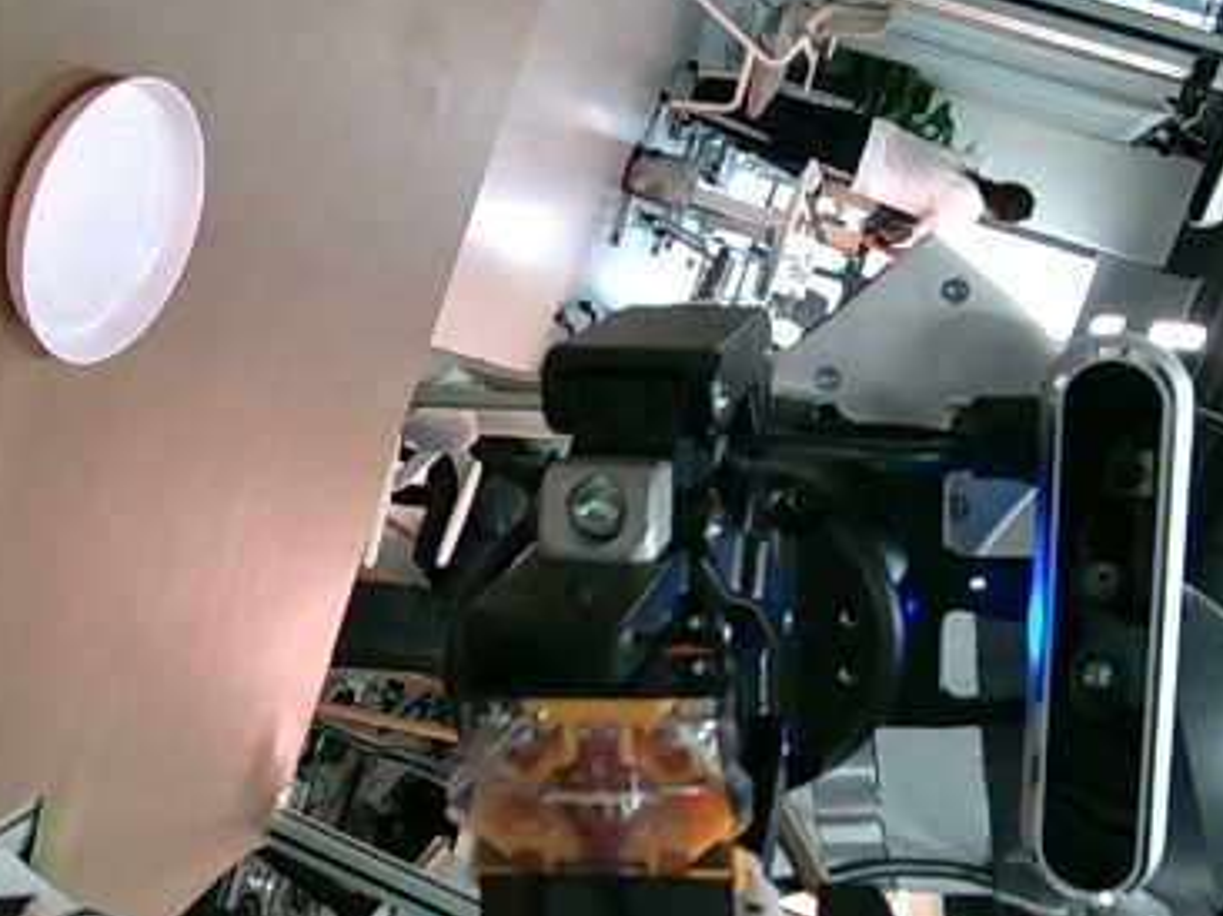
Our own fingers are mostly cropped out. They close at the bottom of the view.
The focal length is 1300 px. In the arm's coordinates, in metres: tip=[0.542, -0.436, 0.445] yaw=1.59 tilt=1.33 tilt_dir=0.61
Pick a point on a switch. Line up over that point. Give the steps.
Switch: pixel (596, 860)
Spot straight below the gripper: (440, 912)
Error right in the image ≈ 0.012 m
Error up in the image ≈ 0.009 m
Image right, in the arm's axes = (cos(yaw), sin(yaw)) = (cos(1.59), sin(1.59)) = (-0.019, 1.000)
Image up, in the arm's axes = (-sin(yaw), cos(yaw)) = (-1.000, -0.019)
Move = error right × image right + error up × image up = 0.012 × (-0.019, 1.000) + 0.009 × (-1.000, -0.019) = (-0.009, 0.012) m
Goal = tip + move = (0.542, -0.436) + (-0.009, 0.012) = (0.533, -0.424) m
Length of the move = √((-0.009)² + 0.012²) = 0.015 m
Lined up to begin with (within 0.02 m)? 0.015 < 0.02, so yes
